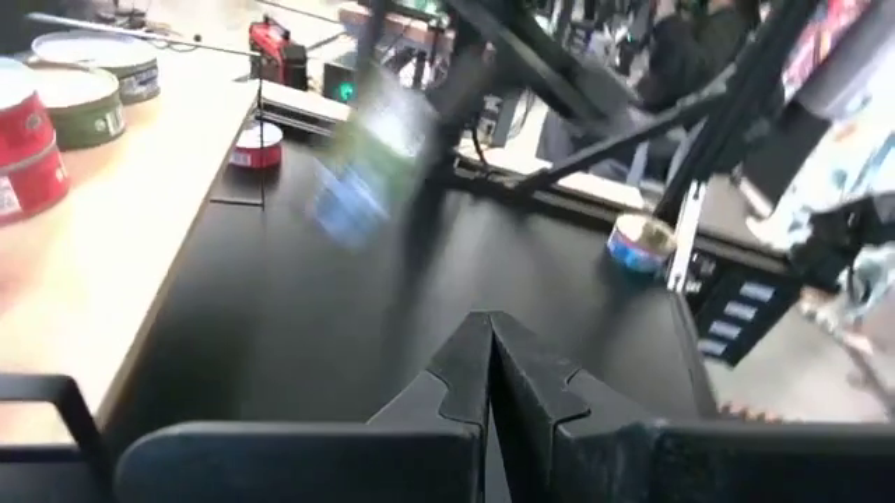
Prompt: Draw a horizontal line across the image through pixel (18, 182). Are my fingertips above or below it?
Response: Below

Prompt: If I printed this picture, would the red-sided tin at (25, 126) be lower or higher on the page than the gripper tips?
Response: Higher

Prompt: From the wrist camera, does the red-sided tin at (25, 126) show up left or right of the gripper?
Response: Left

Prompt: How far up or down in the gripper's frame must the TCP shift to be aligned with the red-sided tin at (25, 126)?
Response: 38 mm up

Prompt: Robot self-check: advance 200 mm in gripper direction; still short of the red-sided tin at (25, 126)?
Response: No

